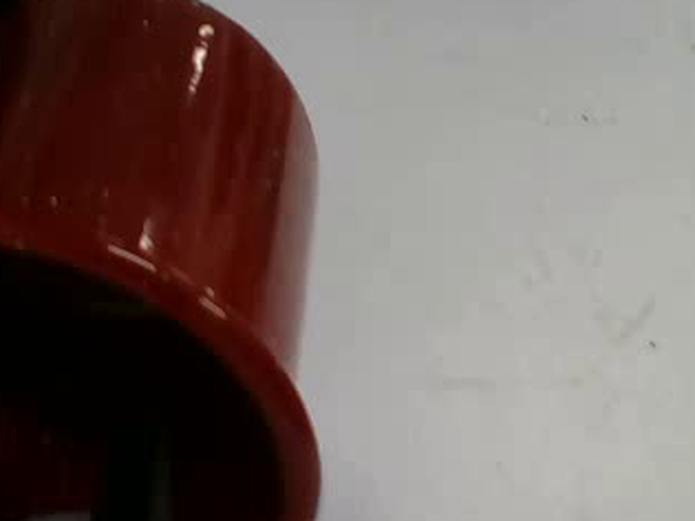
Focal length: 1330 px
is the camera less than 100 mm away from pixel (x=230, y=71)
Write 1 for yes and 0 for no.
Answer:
0
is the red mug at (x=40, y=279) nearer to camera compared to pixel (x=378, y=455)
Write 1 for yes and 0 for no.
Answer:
1
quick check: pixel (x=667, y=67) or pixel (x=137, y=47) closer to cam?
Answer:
I'd say pixel (x=137, y=47).
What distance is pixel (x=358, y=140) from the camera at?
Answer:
418 mm.
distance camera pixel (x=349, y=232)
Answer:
Its depth is about 388 mm.
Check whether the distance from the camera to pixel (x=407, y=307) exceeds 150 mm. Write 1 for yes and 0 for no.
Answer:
1
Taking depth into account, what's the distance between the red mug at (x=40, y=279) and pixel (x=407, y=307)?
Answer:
Estimated: 122 mm.
